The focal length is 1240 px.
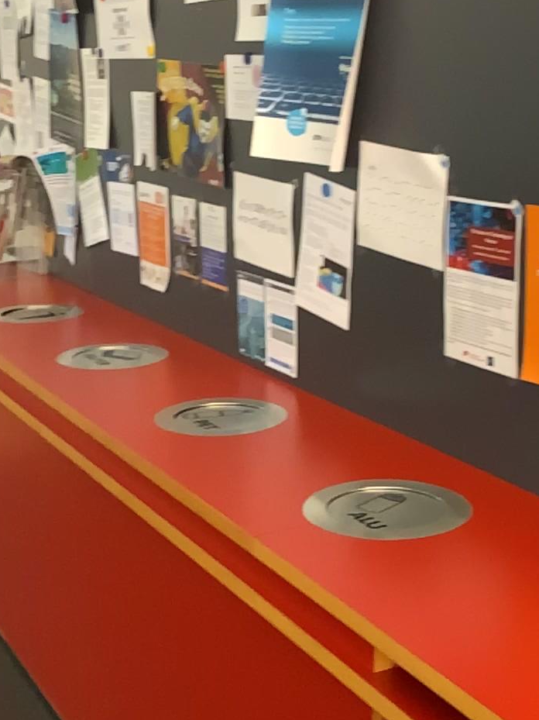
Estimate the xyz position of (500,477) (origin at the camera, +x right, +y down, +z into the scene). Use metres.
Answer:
(0.40, 0.20, 2.14)

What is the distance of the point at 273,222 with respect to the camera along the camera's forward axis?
2779 mm

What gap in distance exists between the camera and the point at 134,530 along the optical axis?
2.41 metres

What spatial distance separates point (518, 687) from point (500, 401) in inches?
29.1

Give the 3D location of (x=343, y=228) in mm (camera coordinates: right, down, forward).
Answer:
(152, -269, 2518)

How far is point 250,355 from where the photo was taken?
2.95 metres

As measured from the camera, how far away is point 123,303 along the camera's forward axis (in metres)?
3.61

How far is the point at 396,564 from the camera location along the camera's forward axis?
1835 millimetres

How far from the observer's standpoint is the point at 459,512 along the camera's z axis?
6.66 feet

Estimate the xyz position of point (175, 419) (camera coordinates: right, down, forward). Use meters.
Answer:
(-0.19, 0.12, 2.54)

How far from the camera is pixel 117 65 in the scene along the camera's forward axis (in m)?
3.52

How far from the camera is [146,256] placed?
3.45m

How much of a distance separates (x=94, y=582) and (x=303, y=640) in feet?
3.13

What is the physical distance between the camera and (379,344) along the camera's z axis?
245 centimetres
